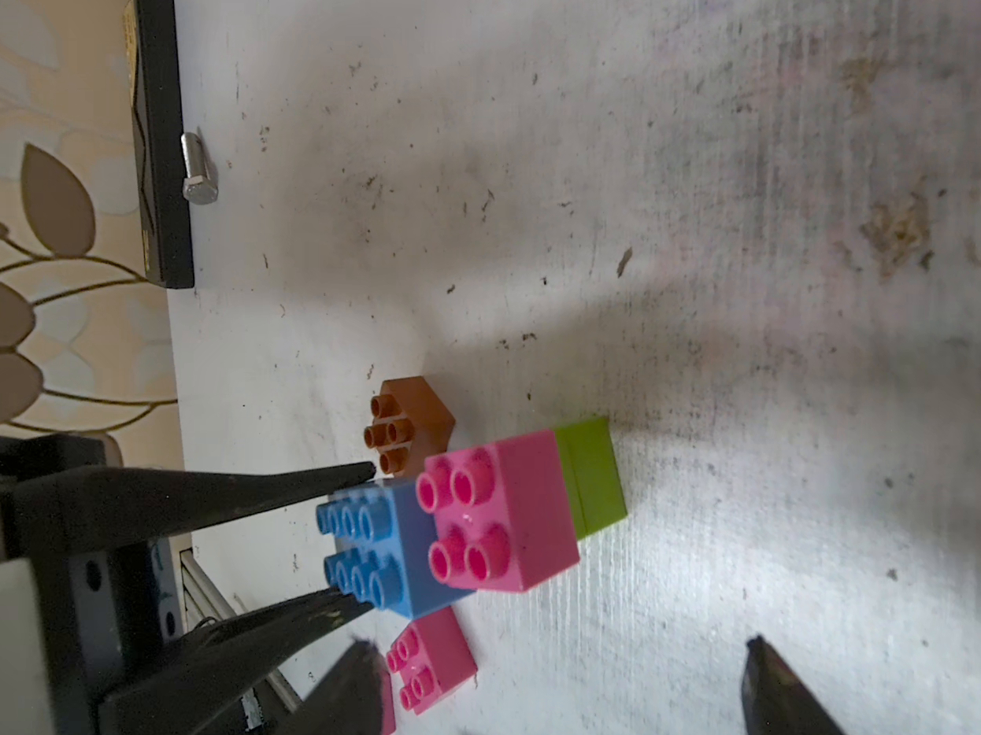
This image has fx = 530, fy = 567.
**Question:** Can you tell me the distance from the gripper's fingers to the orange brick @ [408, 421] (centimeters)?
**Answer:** The fingertips are 14.4 cm from the orange brick @ [408, 421].

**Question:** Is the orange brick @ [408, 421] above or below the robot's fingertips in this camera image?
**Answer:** In the camera image, the orange brick @ [408, 421] is above the robot's fingertips.

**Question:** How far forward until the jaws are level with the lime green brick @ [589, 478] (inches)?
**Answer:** Still 2.5 in.

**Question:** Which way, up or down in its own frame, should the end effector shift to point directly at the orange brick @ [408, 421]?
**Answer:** For pointing at the orange brick @ [408, 421], the required vertical shift in the end effector's frame is down.

